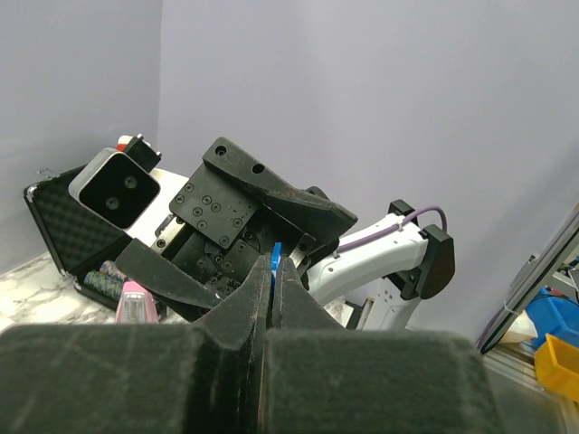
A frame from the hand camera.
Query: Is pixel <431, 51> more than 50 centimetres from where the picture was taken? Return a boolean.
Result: True
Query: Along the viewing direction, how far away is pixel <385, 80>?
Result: About 73.9 centimetres.
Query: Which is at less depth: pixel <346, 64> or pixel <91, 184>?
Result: Pixel <91, 184>.
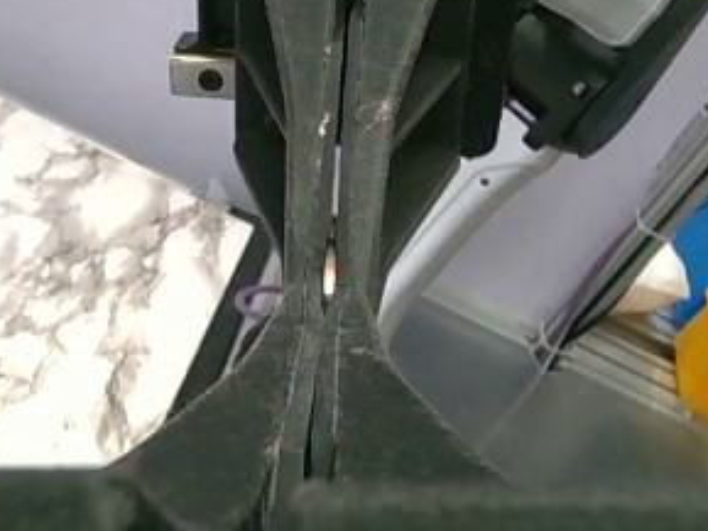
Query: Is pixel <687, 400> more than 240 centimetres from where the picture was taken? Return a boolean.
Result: False
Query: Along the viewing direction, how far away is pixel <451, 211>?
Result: About 58.8 centimetres.
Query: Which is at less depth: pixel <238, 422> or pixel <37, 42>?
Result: Pixel <238, 422>.
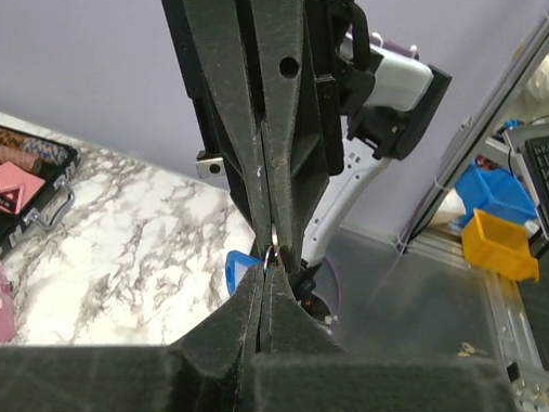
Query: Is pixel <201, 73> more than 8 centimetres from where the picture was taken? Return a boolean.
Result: True
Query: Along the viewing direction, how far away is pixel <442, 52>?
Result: About 71.8 centimetres.
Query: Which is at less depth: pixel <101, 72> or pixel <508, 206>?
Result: Pixel <101, 72>.
